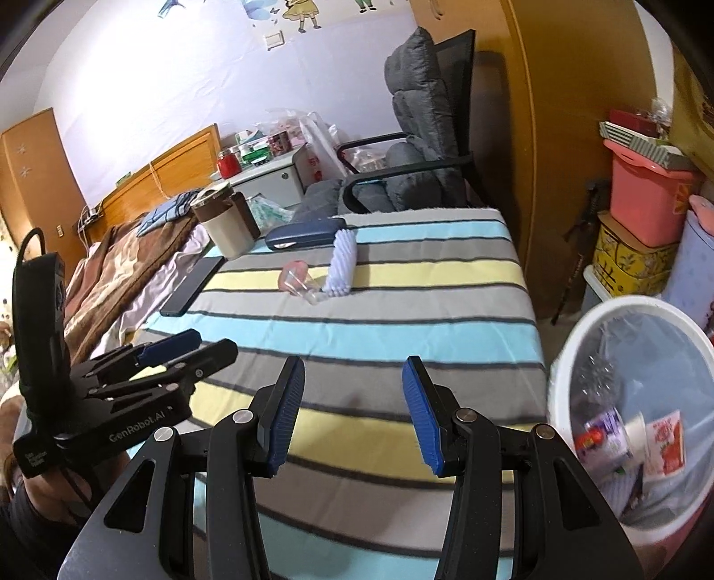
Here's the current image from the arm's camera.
distance to the surface at (x=294, y=178) minus distance to the surface at (x=341, y=519) (mm)	695
the surface at (x=414, y=399) distance to camera (mm)	98
direct distance the surface at (x=341, y=519)–the surface at (x=294, y=178) (mm)	900
camera-to-surface at (x=226, y=130) distance (mm)	1109
the surface at (x=318, y=95) ↔ the surface at (x=414, y=399) distance (mm)	1323
estimated 3D distance, the surface at (x=416, y=227) to the surface at (x=268, y=449) (mm)	391
farther from camera (the surface at (x=268, y=449) vs the surface at (x=416, y=227))	surface at (x=416, y=227)
